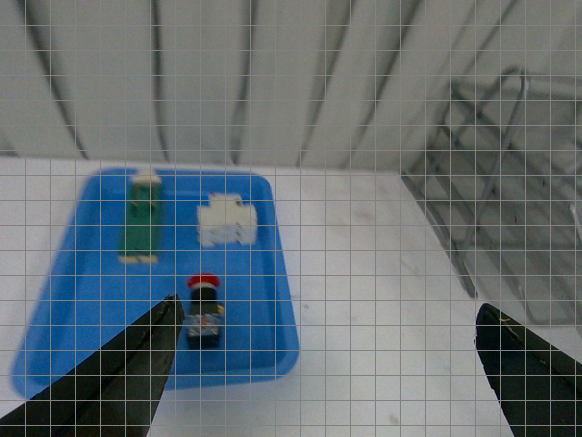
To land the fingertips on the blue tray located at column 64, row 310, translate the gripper 25.2 centimeters to the left, 20.5 centimeters down and 21.1 centimeters forward.
